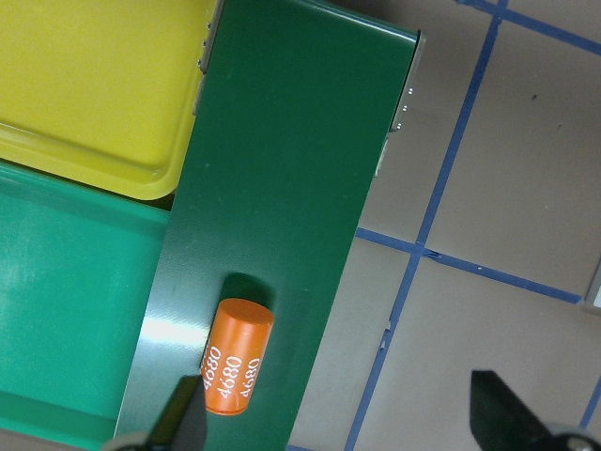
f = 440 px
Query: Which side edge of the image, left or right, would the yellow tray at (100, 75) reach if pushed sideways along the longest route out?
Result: Right.
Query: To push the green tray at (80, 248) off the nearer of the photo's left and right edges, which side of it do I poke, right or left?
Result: Right.
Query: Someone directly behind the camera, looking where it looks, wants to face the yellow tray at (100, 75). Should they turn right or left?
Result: Left.
